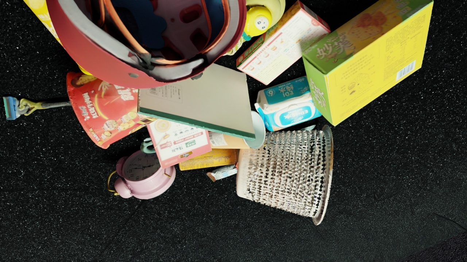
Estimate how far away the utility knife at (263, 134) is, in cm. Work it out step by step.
Edge pixels: (232, 147), (315, 125)
Real span across the line of sight ≈ 21.6 cm
Span in pixels = √((315 − 232)² + (147 − 125)²) = 86 px
Focal length ≈ 330 px
Depth = focal length × real span / span in pixels = 330 × 21.6 / 86 = 82.9 cm
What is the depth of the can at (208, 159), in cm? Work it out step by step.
Edge pixels: (178, 163), (237, 156)
Real span across the line of sight ≈ 14.4 cm
Span in pixels = √((237 − 178)² + (163 − 156)²) = 59 px
Depth = focal length × real span / span in pixels = 330 × 14.4 / 59 = 80.5 cm
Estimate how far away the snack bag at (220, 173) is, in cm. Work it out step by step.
Edge pixels: (207, 176), (237, 165)
Real span across the line of sight ≈ 8.8 cm
Span in pixels = √((237 − 207)² + (176 − 165)²) = 32 px
Depth = focal length × real span / span in pixels = 330 × 8.8 / 32 = 90.8 cm
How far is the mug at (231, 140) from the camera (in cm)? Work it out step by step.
Edge pixels: (211, 148), (263, 122)
Real span across the line of sight ≈ 12.3 cm
Span in pixels = √((263 − 211)² + (148 − 122)²) = 58 px
Depth = focal length × real span / span in pixels = 330 × 12.3 / 58 = 70.0 cm
